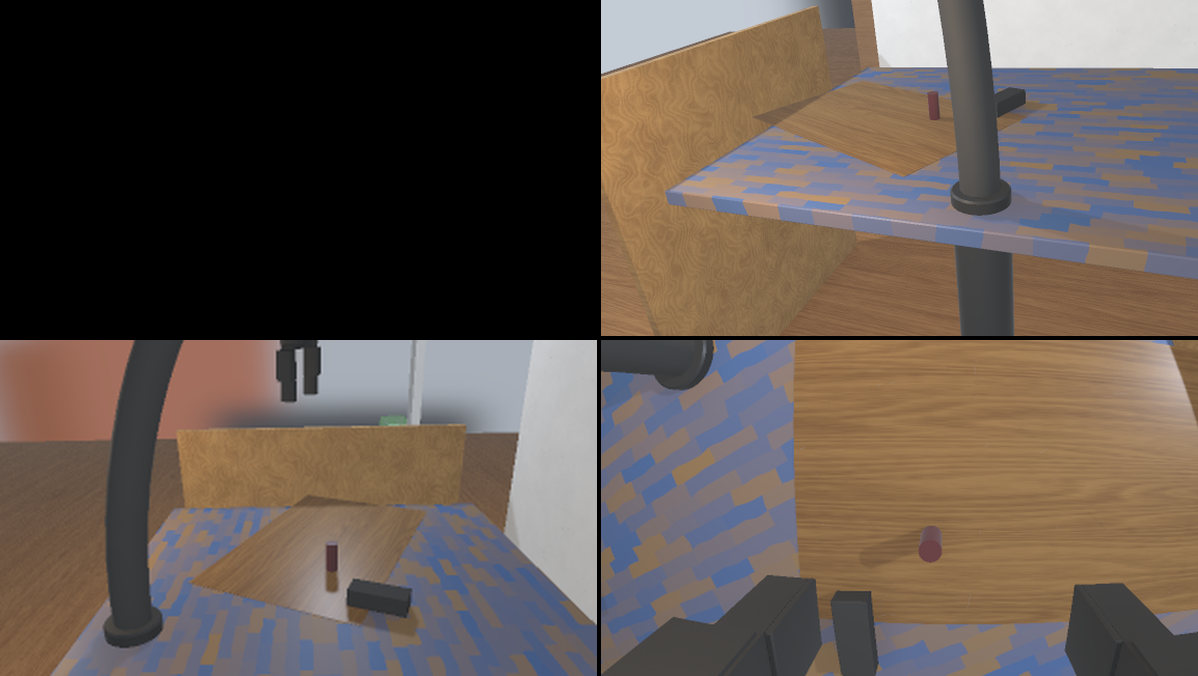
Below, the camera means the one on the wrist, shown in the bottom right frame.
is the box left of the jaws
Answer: yes
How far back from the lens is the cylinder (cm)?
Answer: 39.6
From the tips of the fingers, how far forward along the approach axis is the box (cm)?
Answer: 29.4
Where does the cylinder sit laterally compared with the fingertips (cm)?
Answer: 1.6 to the left
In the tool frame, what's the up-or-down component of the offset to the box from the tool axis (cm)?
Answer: 18.1 down
